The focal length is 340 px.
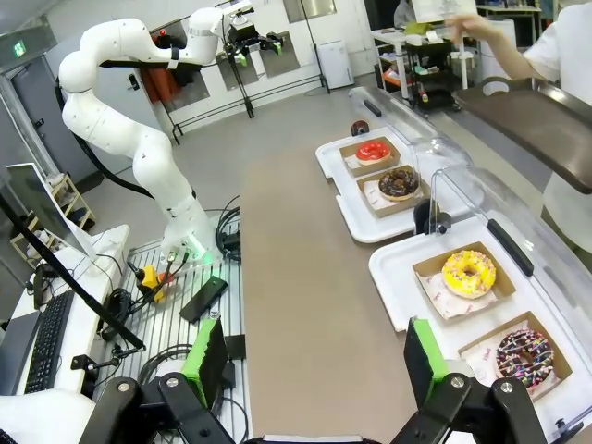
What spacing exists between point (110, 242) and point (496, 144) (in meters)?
2.660

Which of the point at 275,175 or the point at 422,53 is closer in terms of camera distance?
the point at 275,175

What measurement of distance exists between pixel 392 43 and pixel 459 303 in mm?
3006

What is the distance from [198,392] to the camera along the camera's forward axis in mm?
98

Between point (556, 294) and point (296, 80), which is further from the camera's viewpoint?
point (296, 80)

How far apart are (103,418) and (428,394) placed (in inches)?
3.98

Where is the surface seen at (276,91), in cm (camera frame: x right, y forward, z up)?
(-26.7, 406.1, 177.7)

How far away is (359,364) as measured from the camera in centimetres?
49.3

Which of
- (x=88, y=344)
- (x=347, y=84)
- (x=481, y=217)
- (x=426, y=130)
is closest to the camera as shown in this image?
(x=481, y=217)

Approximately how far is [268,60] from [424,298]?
13.090 ft

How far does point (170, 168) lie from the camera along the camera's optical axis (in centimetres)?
86.1

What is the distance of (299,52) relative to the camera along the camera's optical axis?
3.787 meters

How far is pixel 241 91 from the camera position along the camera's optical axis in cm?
398.1

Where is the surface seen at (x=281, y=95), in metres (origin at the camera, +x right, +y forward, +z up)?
(-0.197, 4.102, 1.727)

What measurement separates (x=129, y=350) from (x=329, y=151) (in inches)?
31.00

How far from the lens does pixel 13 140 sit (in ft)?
8.261

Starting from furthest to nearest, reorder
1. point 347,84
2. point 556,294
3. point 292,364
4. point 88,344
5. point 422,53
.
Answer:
1. point 347,84
2. point 422,53
3. point 88,344
4. point 292,364
5. point 556,294

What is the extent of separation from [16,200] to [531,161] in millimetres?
4289

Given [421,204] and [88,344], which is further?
[88,344]

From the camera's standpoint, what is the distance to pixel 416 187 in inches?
28.94

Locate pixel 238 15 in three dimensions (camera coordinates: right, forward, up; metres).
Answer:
(-0.152, 0.737, 0.554)

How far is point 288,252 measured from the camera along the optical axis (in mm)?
731

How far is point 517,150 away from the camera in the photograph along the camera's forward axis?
2163mm
